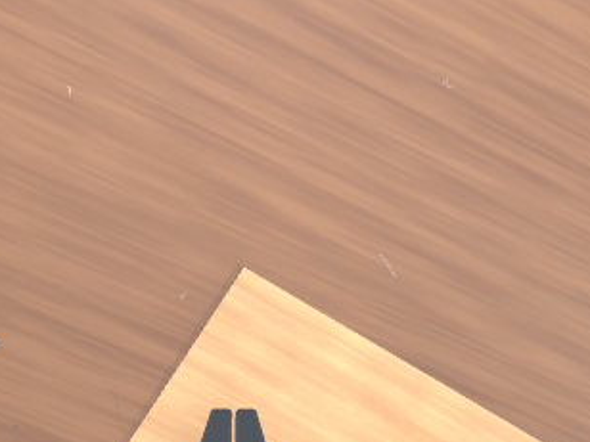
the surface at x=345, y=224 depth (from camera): 188 mm
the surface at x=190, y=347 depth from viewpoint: 192 mm
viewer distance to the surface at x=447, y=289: 199 mm
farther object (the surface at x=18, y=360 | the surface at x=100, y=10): The surface at x=18, y=360
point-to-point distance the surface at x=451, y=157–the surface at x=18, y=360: 167 mm
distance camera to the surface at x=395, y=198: 188 mm
